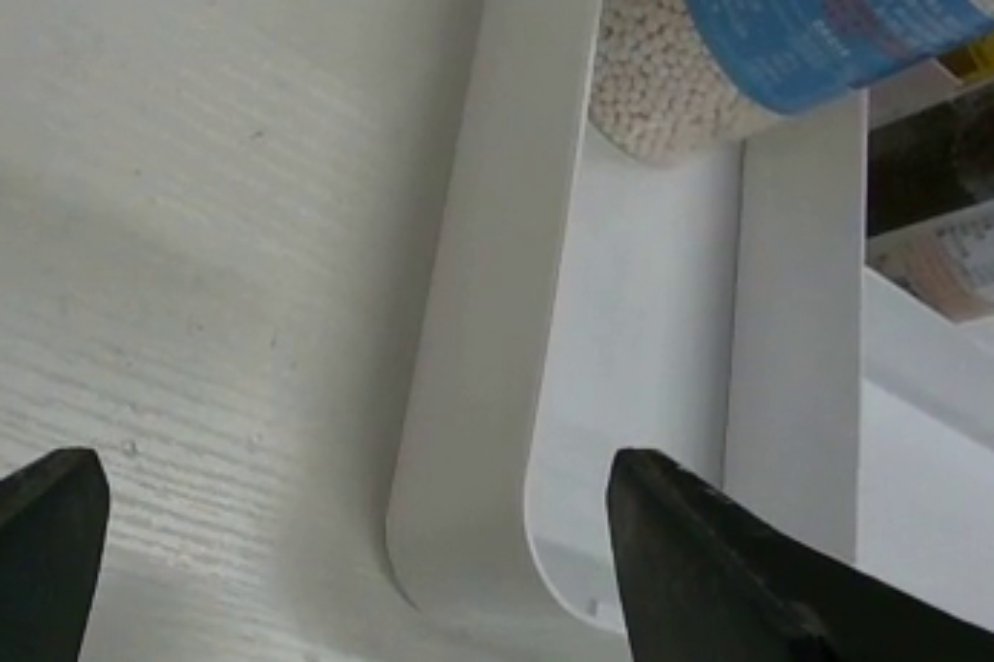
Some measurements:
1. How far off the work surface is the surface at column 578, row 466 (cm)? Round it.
around 0 cm
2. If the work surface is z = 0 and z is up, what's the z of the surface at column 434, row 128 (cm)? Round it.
around 0 cm
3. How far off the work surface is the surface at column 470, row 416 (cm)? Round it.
around 3 cm
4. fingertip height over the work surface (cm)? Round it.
around 6 cm
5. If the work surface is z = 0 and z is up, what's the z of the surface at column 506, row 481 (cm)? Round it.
around 4 cm
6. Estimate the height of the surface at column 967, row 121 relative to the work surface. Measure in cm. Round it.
around 5 cm
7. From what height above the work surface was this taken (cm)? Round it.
around 18 cm
